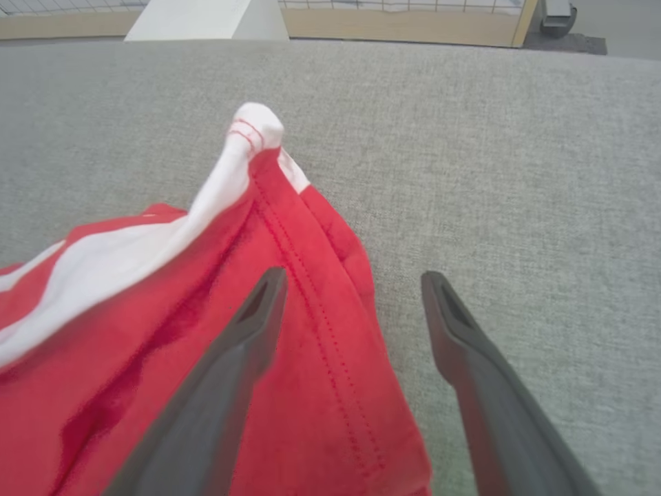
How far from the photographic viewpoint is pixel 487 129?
15.6 centimetres

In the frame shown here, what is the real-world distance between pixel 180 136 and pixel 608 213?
203mm

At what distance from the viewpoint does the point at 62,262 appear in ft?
0.381

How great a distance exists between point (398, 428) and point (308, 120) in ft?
0.471

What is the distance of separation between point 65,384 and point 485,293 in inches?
5.75

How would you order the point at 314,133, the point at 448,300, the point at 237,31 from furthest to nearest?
the point at 237,31, the point at 314,133, the point at 448,300

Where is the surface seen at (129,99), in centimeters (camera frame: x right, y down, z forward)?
(-12.0, -8.9, 20.5)

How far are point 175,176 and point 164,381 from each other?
0.101m

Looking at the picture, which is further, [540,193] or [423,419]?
[540,193]

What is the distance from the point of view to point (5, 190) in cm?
18.9

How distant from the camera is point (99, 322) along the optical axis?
0.112 metres

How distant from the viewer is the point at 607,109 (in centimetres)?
15.1

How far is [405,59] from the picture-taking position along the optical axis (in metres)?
0.185

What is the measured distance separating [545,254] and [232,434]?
0.122 m

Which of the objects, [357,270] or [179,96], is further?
[179,96]

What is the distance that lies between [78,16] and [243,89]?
0.978 metres

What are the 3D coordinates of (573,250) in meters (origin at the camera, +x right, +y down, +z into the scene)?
(0.093, 0.001, 0.126)

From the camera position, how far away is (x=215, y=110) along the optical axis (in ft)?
0.617

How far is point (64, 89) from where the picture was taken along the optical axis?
222 millimetres

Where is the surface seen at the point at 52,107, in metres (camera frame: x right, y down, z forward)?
(-0.176, -0.089, 0.215)

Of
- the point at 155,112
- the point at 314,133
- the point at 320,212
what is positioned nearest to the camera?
the point at 320,212

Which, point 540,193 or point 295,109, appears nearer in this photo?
point 540,193

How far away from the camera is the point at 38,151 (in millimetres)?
198
